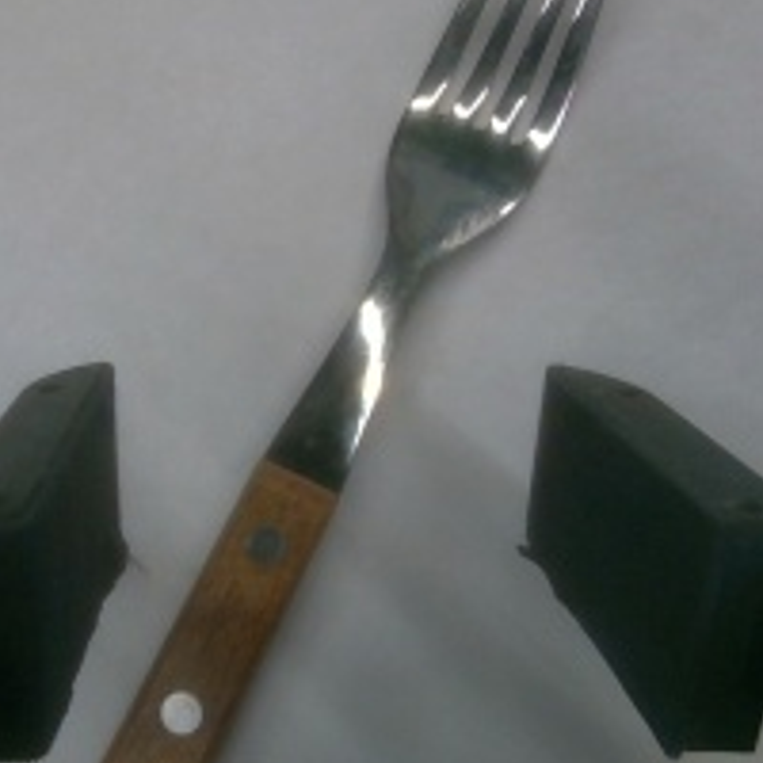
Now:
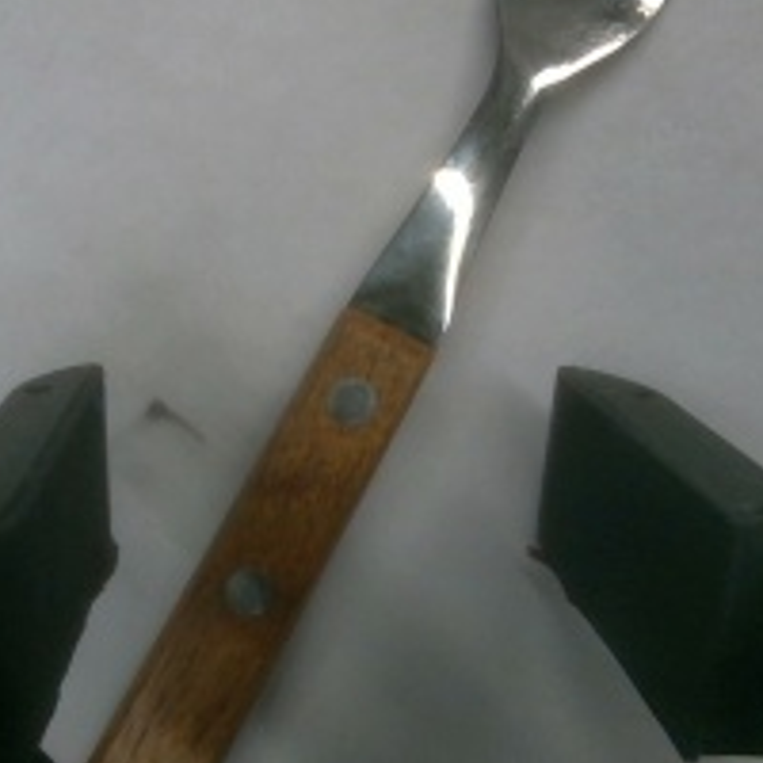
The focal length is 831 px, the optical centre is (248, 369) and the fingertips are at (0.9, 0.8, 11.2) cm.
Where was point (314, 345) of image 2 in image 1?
[237, 490]
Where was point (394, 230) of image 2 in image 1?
[303, 391]
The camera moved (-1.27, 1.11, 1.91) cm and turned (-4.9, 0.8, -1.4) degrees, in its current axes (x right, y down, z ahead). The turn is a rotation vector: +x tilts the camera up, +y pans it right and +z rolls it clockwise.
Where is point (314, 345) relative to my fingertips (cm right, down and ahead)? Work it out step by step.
In image 1: (237, 490)
Lens distortion: small
Corrected for the turn = (237, 490) rotated by (4.9, -0.8, 1.4) degrees = (223, 418)
Disparity in x = 223 - 314 = -91 px
Pixels from centre = 223 - 248 = -25 px
Depth = (focal length * move right - pixels from centre * move ahead) / disparity = (831 * (-1.27) - (-25) * 1.91) / (-91) = (-1055.37 - (-47.75)) / (-91) = -1007.62 / (-91) = 11.1 cm
Right of the camera = (x - centre x) * depth / focal length = (314 - 248) * 11.1 / 831 = 0.9 cm
Down from the camera = (y - centre y) * depth / focal length = (345 - 369) * 11.1 / 831 = -0.3 cm
From the fingertips = (right, down, depth) - fingertips = (0.9, -0.3, 11.1) - (0.9, 0.8, 11.2) = (0.0, -1.1, -0.1) cm
Between the fingers? maybe
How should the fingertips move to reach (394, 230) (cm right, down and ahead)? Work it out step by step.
In image 1: (303, 391)
Lens distortion: small
Corrected for the turn = (303, 391) rotated by (4.9, -0.8, 1.4) degrees = (292, 321)
Disparity in x = 292 - 394 = -102 px
Pixels from centre = 292 - 248 = 44 px
Depth = (focal length * move right - pixels from centre * move ahead) / disparity = (831 * (-1.27) - 44 * 1.91) / (-102) = (-1055.37 - 84.04) / (-102) = -1139.41 / (-102) = 11.2 cm
Right of the camera = (x - centre x) * depth / focal length = (394 - 248) * 11.2 / 831 = 2.0 cm
Down from the camera = (y - centre y) * depth / focal length = (230 - 369) * 11.2 / 831 = -1.9 cm
From the fingertips = (right, down, depth) - fingertips = (2.0, -1.9, 11.2) - (0.9, 0.8, 11.2) = (1.1, -2.7, 0.0) cm
Between the fingers? no
